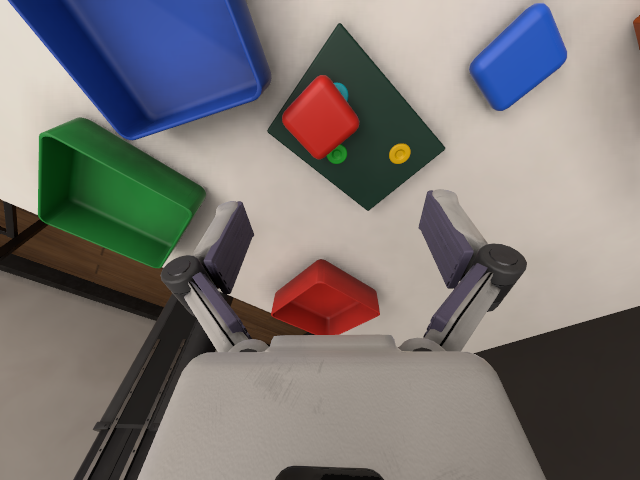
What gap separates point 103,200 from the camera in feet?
0.98

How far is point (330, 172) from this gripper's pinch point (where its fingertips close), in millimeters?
128

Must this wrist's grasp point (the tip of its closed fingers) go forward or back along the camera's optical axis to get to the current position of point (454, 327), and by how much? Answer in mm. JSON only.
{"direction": "back", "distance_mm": 63}

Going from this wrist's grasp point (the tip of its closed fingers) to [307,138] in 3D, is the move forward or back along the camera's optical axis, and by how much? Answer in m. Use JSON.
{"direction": "forward", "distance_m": 0.075}

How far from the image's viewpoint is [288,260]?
36.7 cm

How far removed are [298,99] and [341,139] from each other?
0.154ft

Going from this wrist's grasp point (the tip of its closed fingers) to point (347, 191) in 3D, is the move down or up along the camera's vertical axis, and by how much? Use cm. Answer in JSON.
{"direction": "up", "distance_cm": 3.8}

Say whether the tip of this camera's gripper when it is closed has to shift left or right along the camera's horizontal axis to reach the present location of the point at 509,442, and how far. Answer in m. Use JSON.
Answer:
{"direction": "right", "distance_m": 0.025}

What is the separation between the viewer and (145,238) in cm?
33.1

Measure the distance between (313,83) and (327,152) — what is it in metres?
0.05

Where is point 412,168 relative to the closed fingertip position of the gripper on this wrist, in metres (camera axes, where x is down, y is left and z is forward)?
(-0.058, -0.086, 0.110)

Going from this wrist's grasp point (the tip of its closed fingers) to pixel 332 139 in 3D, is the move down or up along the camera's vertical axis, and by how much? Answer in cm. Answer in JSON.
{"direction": "up", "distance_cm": 7.2}

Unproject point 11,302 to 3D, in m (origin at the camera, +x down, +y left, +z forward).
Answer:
(0.397, 1.960, 1.536)

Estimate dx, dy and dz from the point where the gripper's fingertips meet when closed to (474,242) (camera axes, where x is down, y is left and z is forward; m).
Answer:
(0.016, -0.053, -0.041)

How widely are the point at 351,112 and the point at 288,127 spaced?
0.177ft

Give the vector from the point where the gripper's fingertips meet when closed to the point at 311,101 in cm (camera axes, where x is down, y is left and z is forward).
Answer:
(-9.4, 1.4, 5.5)

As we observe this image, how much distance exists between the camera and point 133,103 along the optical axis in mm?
215

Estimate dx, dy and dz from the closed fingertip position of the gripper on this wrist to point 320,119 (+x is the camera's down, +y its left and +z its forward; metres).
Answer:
(-0.084, 0.007, 0.064)

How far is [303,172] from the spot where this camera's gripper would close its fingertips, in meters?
0.14

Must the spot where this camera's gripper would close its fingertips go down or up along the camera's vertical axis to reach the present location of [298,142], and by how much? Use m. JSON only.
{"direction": "up", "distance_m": 0.078}
